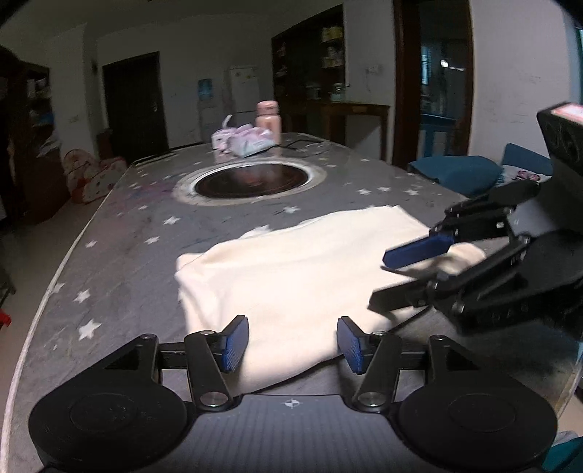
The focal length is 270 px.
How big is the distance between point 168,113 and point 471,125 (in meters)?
4.46

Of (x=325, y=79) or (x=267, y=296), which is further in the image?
(x=325, y=79)

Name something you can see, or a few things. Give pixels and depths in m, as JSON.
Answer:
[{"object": "star-printed grey table", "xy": [120, 236], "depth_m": 0.349}, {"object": "tissue pack", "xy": [244, 140], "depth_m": 0.679}, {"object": "pink bottle", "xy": [268, 122], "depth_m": 0.770}, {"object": "round dark hotplate", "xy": [253, 178], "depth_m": 0.542}]

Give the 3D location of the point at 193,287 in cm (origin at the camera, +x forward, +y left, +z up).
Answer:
(21.3, 8.2, -2.6)

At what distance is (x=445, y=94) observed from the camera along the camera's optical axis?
2.90 m

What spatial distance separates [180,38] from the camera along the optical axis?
3.19 m

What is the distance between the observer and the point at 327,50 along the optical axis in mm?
2818

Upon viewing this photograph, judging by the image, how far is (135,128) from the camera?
3.69 meters

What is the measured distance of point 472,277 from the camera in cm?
11.7

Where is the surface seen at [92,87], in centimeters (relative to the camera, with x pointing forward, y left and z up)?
(266.7, 310.0, 260.0)

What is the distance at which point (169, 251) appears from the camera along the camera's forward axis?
30.3 centimetres

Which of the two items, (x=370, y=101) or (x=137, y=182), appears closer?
(x=137, y=182)

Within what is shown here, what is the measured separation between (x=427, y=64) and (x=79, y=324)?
13.489ft

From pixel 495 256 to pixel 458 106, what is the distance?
404.0 centimetres

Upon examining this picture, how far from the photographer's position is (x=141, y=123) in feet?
12.16

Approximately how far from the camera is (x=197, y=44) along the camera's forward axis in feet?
11.06

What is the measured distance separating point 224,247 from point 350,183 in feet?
1.03

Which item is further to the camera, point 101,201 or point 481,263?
point 101,201
